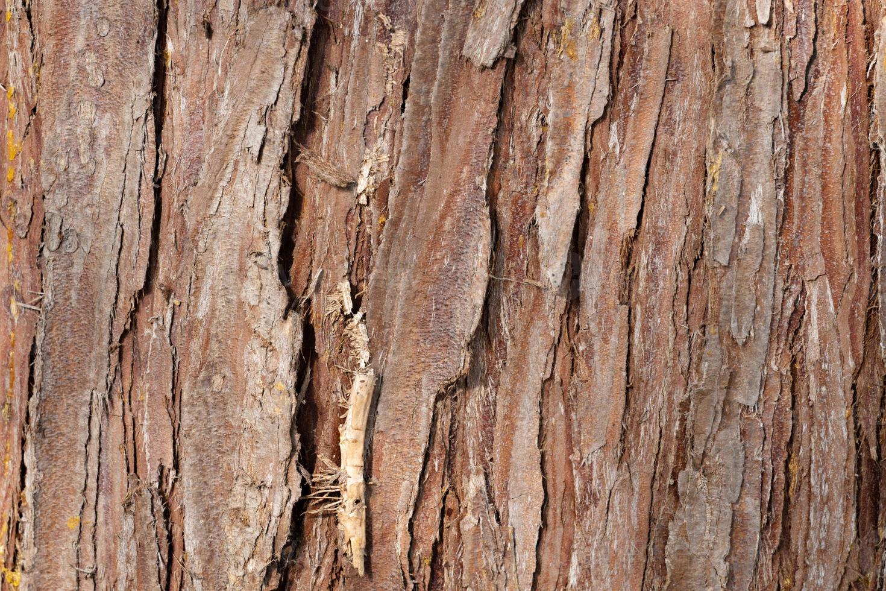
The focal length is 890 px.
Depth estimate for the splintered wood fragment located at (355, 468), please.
40 centimetres.
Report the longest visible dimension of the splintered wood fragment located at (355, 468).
9 centimetres.
